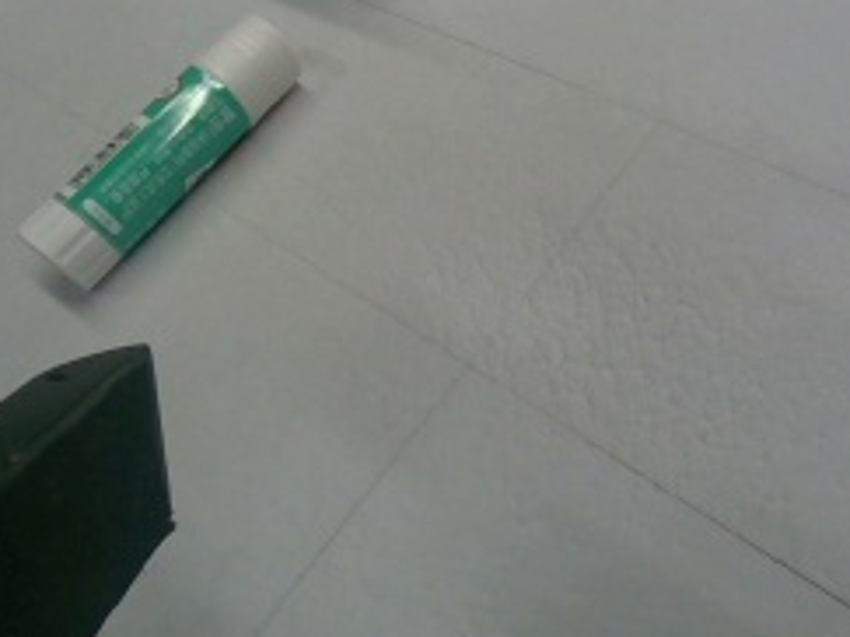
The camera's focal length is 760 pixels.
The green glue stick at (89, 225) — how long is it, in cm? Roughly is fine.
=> roughly 9 cm
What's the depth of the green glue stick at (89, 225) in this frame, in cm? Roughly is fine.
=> roughly 21 cm
